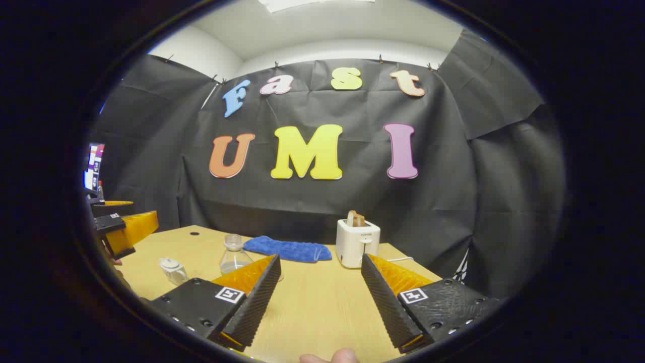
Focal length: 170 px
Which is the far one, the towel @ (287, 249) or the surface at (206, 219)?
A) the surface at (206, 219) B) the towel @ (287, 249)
A) the surface at (206, 219)
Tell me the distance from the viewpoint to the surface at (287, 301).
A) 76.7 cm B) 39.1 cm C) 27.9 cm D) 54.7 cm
C) 27.9 cm
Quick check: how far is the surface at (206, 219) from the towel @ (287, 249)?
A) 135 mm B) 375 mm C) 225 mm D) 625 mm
D) 625 mm
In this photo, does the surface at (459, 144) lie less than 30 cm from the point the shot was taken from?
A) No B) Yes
A) No
